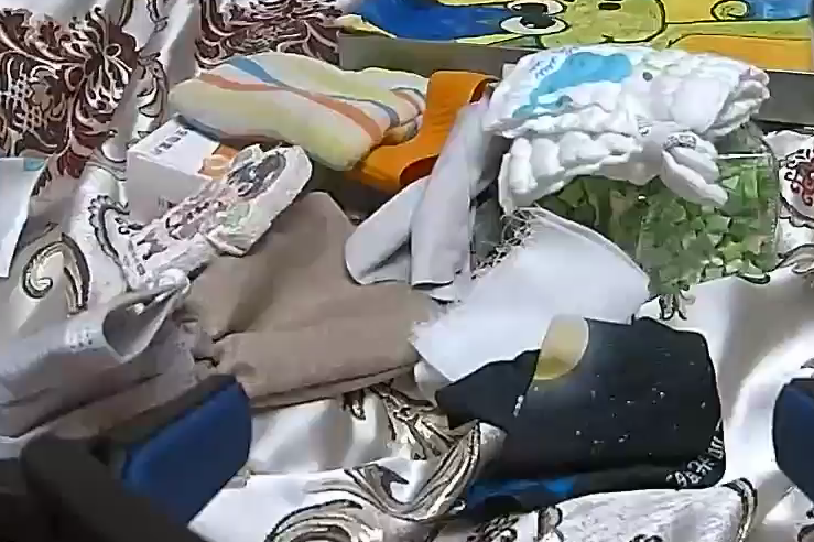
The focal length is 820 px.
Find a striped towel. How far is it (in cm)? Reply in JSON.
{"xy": [305, 95], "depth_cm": 41.8}
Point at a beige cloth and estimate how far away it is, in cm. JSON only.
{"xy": [305, 315], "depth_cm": 34.4}
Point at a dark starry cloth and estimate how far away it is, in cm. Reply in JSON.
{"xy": [603, 392], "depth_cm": 27.6}
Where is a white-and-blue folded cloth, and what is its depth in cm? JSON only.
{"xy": [625, 106], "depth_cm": 35.8}
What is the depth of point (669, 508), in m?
0.250
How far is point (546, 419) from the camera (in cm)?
27.5
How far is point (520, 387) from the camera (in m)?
0.286
